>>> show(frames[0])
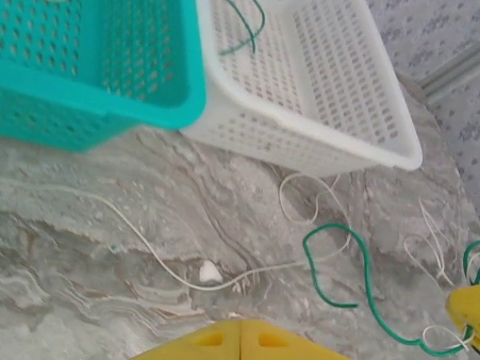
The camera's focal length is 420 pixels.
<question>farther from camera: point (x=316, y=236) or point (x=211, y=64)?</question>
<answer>I think point (x=316, y=236).</answer>
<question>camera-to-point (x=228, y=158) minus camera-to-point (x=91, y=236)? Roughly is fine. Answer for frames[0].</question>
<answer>Something like 12 cm.</answer>
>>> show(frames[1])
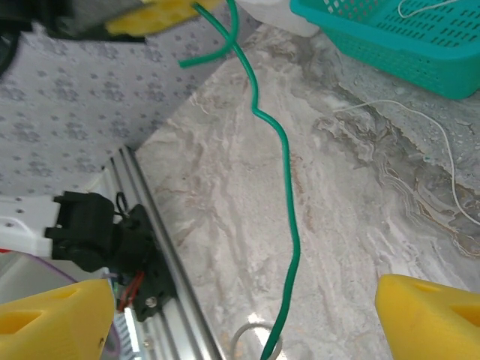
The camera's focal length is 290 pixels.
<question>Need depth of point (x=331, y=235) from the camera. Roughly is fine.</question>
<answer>Estimated at 32 cm.</answer>
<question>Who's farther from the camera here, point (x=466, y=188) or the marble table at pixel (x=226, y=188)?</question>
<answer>The marble table at pixel (x=226, y=188) is further.</answer>
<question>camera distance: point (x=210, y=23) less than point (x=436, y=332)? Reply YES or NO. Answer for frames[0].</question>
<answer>YES.</answer>
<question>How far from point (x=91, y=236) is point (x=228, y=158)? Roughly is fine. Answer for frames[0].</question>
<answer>approx 16 cm</answer>
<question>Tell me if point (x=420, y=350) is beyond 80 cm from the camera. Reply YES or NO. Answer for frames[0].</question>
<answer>NO.</answer>
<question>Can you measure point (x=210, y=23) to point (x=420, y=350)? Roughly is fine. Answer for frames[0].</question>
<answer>Somewhere around 40 cm.</answer>
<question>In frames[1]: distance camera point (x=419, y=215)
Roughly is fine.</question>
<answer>The depth is 28 cm.</answer>
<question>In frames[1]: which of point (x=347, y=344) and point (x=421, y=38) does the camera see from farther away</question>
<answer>Point (x=421, y=38), by depth.</answer>
